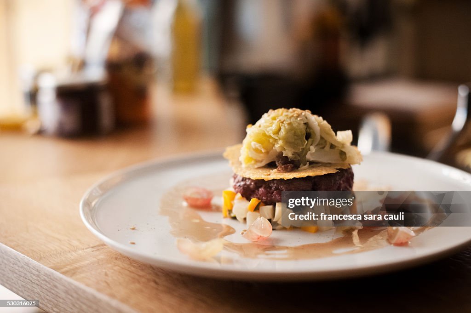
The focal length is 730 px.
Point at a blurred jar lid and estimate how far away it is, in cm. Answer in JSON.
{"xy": [72, 80], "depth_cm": 72.9}
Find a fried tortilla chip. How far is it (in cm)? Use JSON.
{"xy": [273, 172], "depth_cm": 42.1}
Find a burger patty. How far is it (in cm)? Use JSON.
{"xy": [292, 184], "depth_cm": 41.2}
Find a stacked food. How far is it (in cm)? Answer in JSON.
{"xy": [285, 165], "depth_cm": 42.0}
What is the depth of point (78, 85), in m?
0.72
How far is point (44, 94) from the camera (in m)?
0.73
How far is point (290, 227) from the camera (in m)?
0.40
